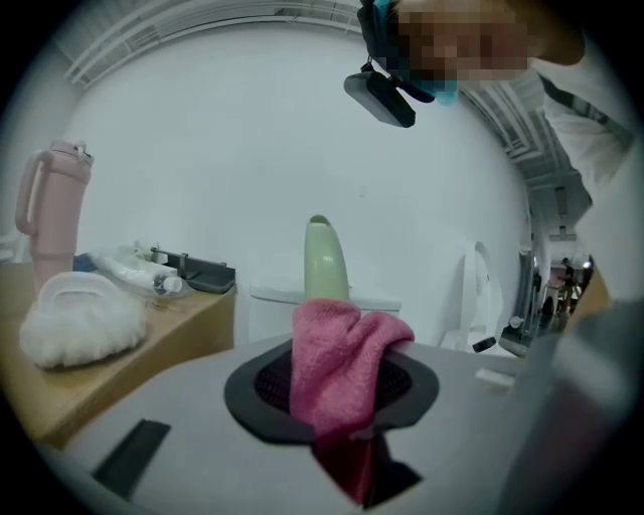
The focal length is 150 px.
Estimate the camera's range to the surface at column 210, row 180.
Somewhere near 17.2 inches.
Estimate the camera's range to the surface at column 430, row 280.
Somewhere near 25.1 inches.
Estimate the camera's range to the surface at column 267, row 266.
Somewhere near 19.2 inches.
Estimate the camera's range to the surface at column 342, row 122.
Somewhere near 20.2 inches.
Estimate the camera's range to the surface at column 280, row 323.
Somewhere near 11.4 inches.
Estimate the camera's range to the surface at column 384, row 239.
Somewhere near 22.4 inches.
